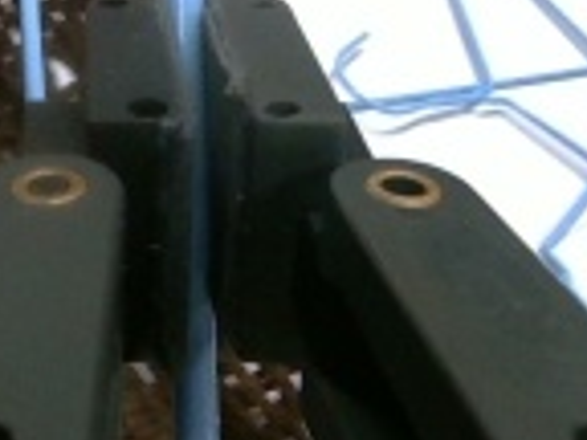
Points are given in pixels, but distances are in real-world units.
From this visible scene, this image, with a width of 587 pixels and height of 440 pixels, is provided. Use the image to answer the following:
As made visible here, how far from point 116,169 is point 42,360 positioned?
32mm

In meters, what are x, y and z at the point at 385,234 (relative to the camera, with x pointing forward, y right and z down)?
(0.077, 0.007, 0.001)

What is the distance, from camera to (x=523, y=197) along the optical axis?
1.513 ft

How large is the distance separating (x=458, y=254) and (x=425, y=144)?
388 mm

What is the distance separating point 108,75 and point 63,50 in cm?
22.3

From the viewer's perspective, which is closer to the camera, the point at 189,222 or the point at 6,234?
the point at 6,234

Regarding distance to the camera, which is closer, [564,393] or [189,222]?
[564,393]

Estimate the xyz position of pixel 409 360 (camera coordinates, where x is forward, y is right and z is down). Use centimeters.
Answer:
(6.9, 0.8, 1.0)

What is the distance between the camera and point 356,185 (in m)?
0.08

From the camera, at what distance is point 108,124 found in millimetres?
86

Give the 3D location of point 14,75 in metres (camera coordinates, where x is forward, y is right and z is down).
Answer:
(0.331, -0.109, -0.056)

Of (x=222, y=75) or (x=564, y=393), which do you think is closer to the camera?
(x=564, y=393)

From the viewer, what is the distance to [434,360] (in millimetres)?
65

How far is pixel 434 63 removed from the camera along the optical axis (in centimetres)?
50.4

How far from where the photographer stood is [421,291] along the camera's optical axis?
0.231ft

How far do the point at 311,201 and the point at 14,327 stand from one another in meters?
0.04

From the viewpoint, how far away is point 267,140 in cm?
8.7

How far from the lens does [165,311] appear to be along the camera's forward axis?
0.10 metres

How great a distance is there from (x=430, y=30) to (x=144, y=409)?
0.31 metres

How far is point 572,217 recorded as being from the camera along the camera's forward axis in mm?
462
